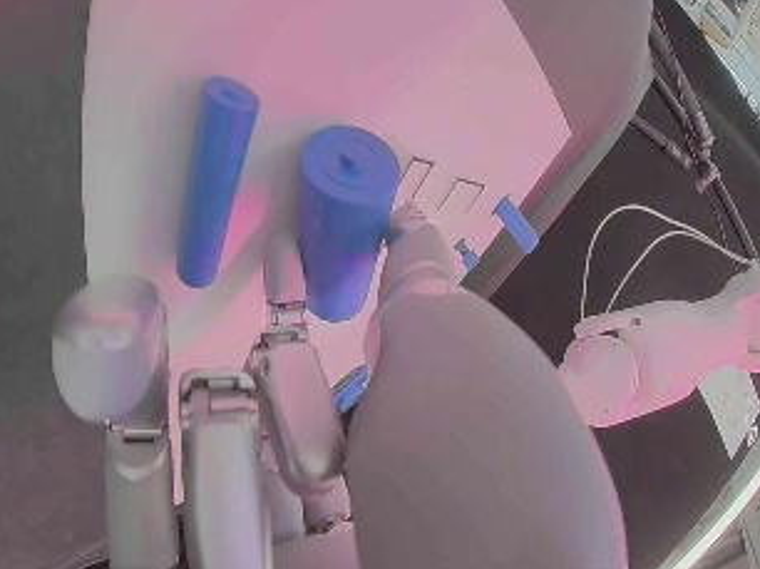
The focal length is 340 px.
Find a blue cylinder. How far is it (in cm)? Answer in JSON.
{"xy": [227, 115], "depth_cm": 6.6}
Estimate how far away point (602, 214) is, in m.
0.615
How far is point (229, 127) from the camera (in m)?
0.068
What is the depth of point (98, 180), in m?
0.066
